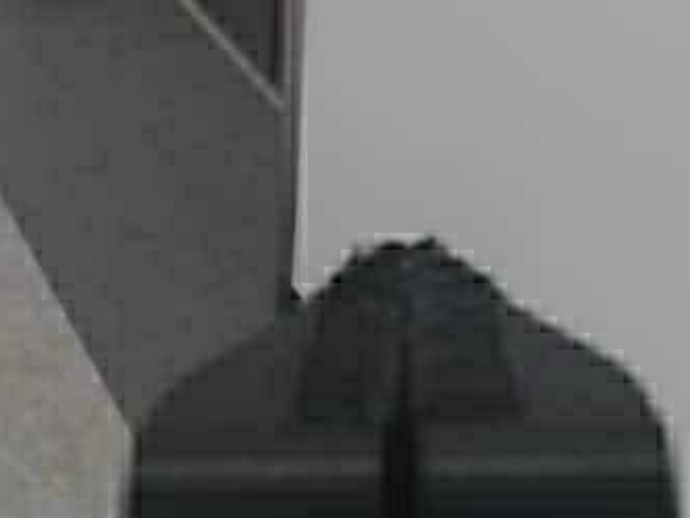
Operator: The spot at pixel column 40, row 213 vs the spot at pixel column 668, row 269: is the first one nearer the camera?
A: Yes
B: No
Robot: B: No
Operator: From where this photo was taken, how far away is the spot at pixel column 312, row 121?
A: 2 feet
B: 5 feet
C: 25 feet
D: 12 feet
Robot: B: 5 feet
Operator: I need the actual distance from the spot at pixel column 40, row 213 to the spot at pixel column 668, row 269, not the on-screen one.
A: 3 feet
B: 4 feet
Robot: B: 4 feet
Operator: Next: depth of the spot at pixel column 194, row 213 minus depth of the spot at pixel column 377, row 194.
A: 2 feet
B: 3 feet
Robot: A: 2 feet
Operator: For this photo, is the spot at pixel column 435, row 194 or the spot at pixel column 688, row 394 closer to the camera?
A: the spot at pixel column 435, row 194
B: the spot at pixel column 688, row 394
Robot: B: the spot at pixel column 688, row 394
